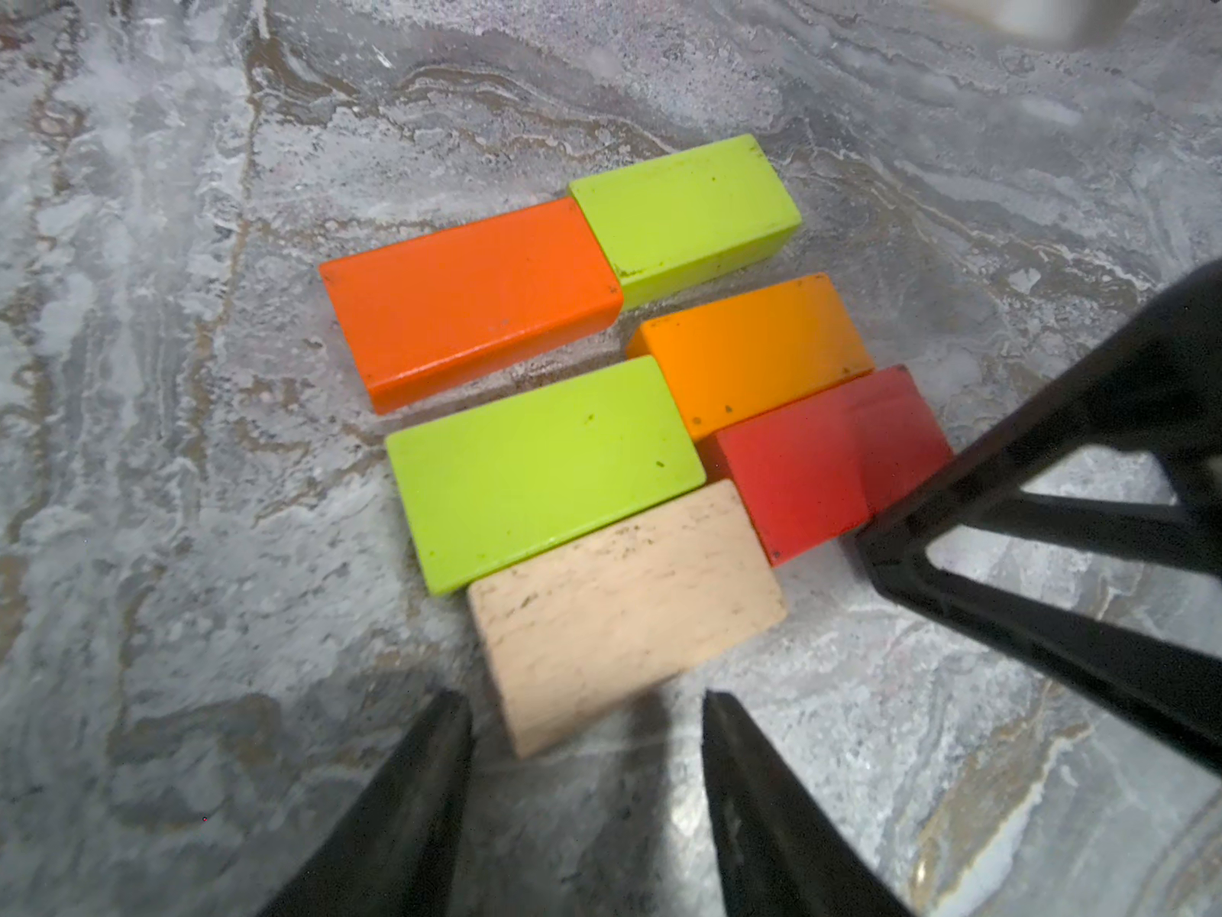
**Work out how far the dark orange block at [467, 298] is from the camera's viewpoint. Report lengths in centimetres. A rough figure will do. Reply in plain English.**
The distance from the camera to the dark orange block at [467, 298] is 10 centimetres.

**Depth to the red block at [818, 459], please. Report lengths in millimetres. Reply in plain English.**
In this image, the depth of the red block at [818, 459] is roughly 107 millimetres.

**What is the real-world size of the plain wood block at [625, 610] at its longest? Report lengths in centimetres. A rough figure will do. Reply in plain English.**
In real life, the plain wood block at [625, 610] is about 5 centimetres long.

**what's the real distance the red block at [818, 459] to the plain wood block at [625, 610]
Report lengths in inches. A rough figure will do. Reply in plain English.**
The red block at [818, 459] and the plain wood block at [625, 610] sit about 2 inches from each other.

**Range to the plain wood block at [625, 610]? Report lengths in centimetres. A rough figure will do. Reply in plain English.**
The plain wood block at [625, 610] sits 9 centimetres from the camera.

